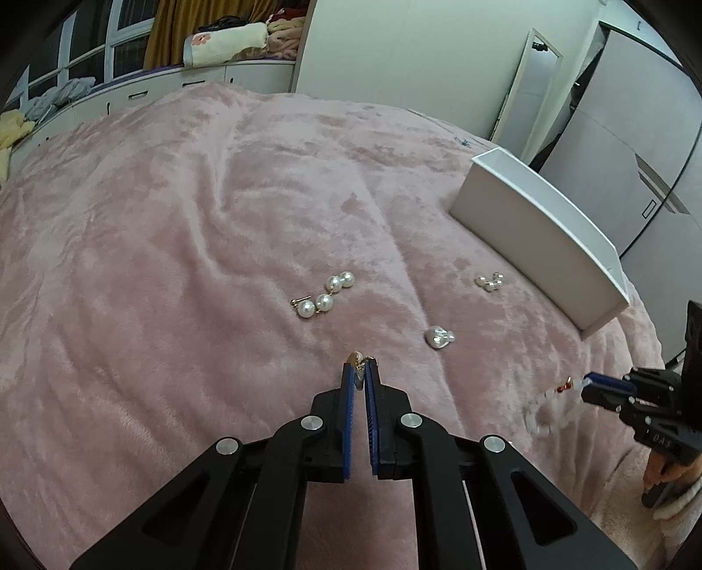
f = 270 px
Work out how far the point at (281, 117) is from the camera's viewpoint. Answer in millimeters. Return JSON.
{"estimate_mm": 383}
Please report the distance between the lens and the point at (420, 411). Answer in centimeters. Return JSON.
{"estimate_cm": 16.8}
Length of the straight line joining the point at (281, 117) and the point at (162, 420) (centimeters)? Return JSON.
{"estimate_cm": 47.7}
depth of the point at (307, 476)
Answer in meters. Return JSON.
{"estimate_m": 0.066}
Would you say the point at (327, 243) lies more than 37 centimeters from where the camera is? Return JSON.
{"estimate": false}
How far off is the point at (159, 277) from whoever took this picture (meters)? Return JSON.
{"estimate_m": 0.151}
